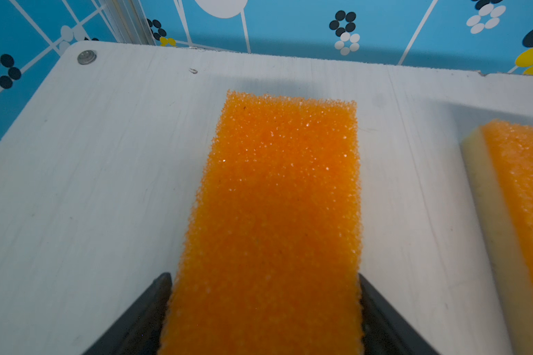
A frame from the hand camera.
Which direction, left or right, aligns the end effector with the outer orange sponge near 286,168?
Hmm, right.

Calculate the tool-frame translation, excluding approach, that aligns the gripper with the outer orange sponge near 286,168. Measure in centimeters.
Go 1.3 centimeters to the right and 3.6 centimeters up.

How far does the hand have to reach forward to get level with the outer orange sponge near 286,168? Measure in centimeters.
Looks like 2.6 centimeters.

